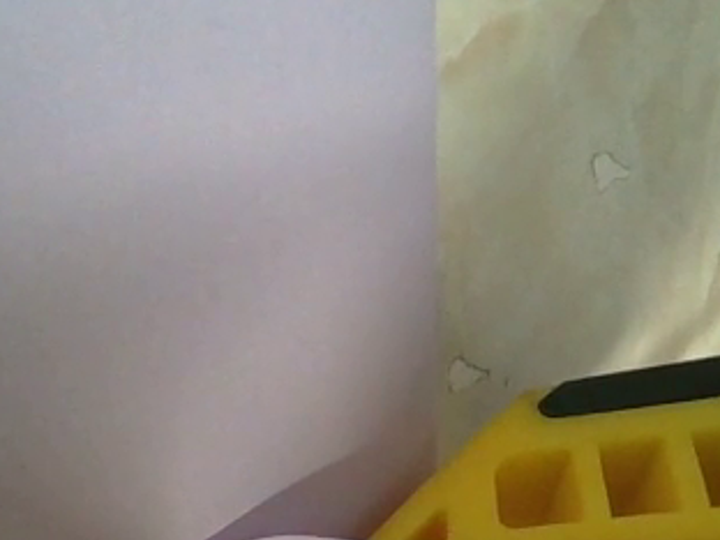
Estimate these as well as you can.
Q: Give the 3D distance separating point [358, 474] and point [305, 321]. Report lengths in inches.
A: About 1.0 inches.
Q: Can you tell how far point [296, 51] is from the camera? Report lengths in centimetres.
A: About 10.1 centimetres.
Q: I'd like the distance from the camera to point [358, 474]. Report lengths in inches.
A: About 4.8 inches.
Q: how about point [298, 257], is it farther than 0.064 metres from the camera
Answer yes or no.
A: Yes.
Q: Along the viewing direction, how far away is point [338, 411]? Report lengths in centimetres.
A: About 11.5 centimetres.
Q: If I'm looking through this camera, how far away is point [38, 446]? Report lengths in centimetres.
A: About 8.0 centimetres.
